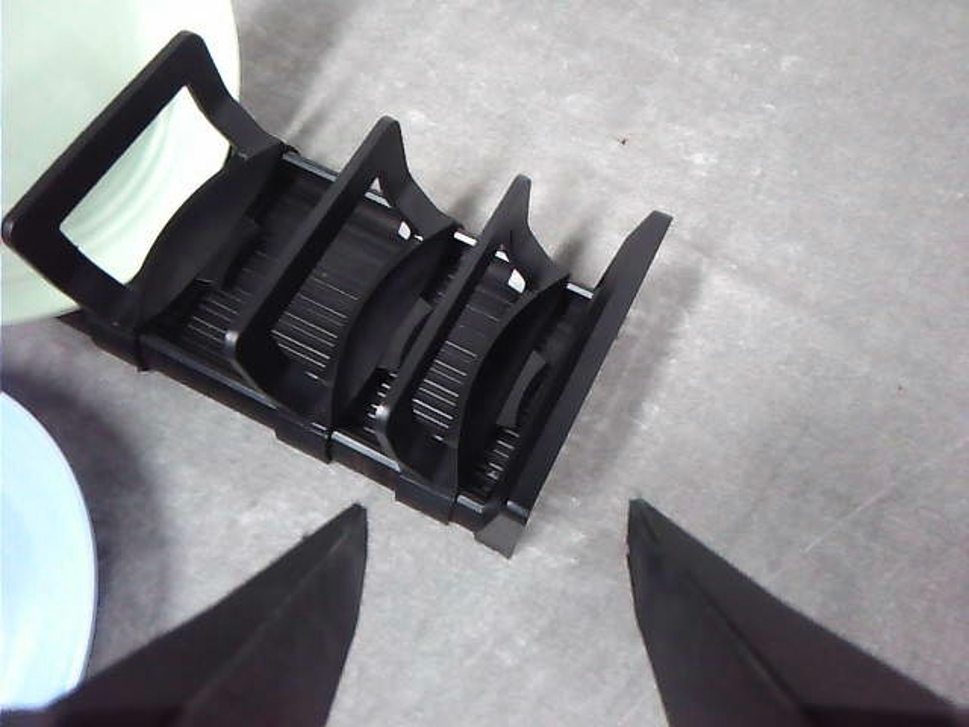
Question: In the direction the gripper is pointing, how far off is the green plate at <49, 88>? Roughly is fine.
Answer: Something like 9 in.

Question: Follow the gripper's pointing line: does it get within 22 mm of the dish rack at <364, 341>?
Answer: No.

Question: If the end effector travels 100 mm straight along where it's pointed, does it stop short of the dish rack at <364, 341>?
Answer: Yes.

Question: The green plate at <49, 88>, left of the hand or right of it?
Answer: Left.

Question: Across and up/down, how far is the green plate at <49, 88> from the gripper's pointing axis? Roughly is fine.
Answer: Go 8 in to the left and 3 in up.

